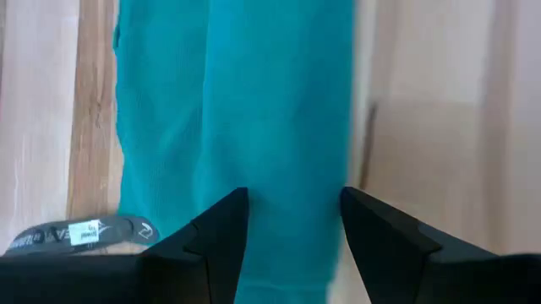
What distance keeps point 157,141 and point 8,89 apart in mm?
142

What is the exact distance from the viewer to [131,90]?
6.36 inches

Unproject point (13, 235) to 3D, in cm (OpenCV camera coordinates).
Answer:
(-19.2, 5.9, 20.0)

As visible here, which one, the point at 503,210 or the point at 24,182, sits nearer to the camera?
the point at 503,210

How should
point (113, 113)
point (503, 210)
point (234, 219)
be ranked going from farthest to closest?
point (113, 113) → point (503, 210) → point (234, 219)

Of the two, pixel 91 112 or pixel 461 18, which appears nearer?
pixel 461 18

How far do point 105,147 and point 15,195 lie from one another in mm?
89

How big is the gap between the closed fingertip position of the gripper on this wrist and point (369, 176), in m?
0.050

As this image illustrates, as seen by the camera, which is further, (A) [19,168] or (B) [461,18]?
(A) [19,168]

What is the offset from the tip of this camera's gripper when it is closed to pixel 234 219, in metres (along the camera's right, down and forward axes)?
(-0.021, 0.000, -0.029)

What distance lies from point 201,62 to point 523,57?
15.5cm

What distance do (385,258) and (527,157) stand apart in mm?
100

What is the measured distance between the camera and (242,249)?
92 millimetres

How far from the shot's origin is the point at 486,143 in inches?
4.95

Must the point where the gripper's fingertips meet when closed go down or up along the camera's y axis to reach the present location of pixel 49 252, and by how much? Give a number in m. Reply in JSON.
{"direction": "down", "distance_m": 0.032}

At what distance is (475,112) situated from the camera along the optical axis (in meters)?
0.127

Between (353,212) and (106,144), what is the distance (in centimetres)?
16.4

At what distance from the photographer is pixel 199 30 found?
150 mm

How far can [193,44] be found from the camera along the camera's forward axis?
151 mm

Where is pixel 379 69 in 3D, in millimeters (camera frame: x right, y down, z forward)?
(54, -43, 137)

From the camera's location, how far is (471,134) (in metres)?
0.127

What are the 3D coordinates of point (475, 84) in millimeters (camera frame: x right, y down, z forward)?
(95, -33, 127)

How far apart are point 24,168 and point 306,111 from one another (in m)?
0.212

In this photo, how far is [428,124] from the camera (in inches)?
5.19

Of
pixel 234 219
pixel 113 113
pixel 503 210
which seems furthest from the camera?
pixel 113 113

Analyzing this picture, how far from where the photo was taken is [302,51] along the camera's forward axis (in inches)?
4.79

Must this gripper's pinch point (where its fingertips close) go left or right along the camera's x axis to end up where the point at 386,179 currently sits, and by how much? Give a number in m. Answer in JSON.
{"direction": "right", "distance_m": 0.047}
